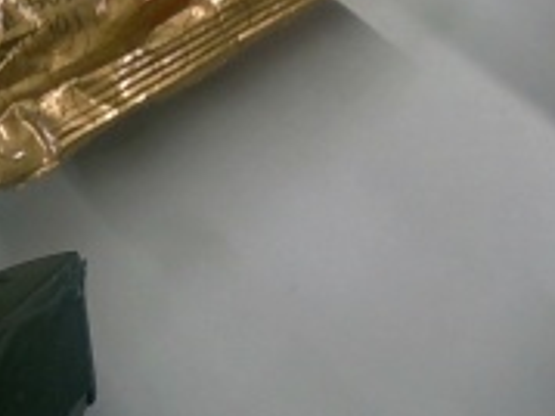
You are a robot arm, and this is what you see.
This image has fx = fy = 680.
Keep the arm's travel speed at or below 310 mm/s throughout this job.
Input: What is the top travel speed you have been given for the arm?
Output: The arm's top travel speed is 310 mm/s.
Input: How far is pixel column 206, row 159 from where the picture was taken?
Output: Around 14.4 centimeters
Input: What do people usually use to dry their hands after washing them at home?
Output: A towel
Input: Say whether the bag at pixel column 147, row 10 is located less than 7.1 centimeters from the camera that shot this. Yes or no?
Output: No
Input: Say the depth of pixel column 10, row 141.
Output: Around 11.9 centimeters
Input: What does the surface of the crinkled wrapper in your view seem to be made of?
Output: Shiny foil or metallised plastic
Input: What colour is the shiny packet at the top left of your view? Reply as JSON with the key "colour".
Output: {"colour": "gold"}
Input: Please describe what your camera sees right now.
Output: A plain, pale grey surface fills most of the view, with soft shadows across it. Part of a shiny, crimped packet reaches in from the upper left, and a dark, angular object sits at the lower left edge.
